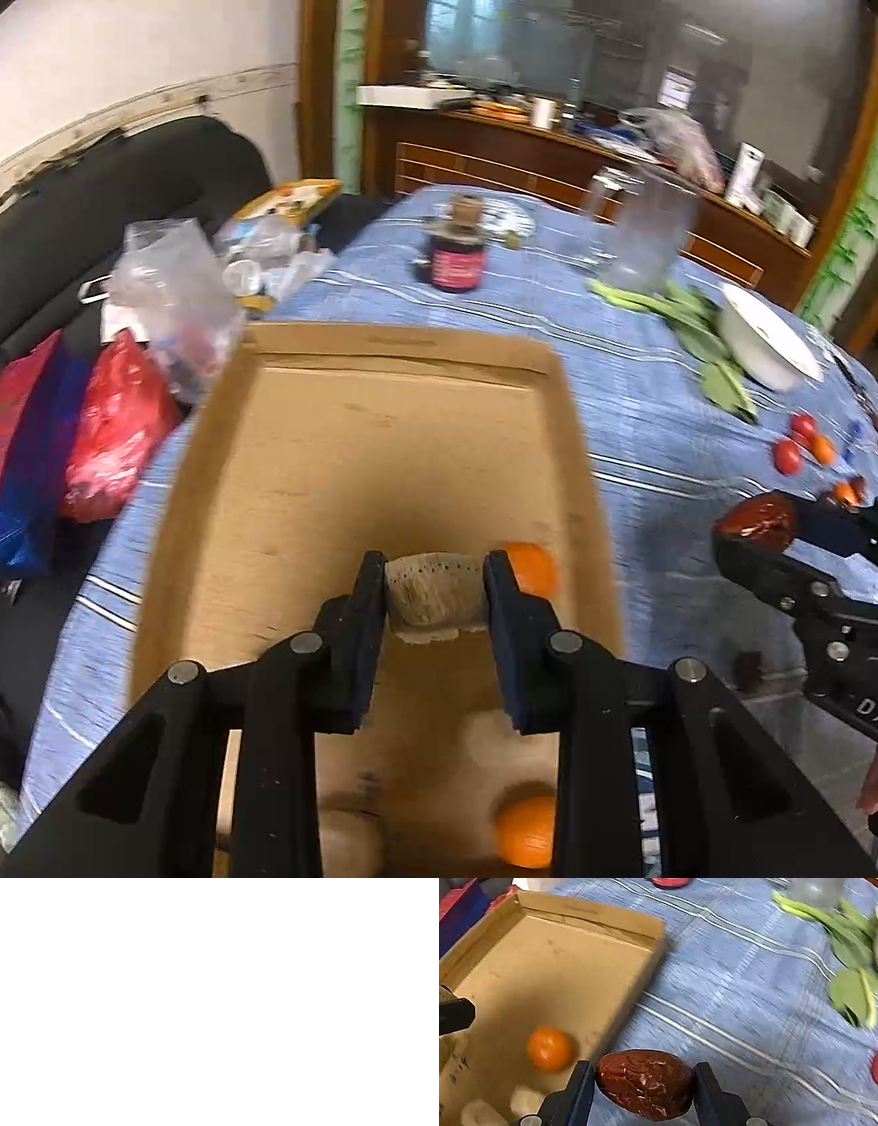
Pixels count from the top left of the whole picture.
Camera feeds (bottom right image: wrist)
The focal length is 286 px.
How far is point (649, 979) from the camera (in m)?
0.253
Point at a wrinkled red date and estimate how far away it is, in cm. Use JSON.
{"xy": [645, 1088], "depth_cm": 10.3}
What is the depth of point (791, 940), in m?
0.288
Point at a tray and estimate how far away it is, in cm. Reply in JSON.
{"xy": [594, 915], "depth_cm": 28.5}
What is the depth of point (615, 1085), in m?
0.108
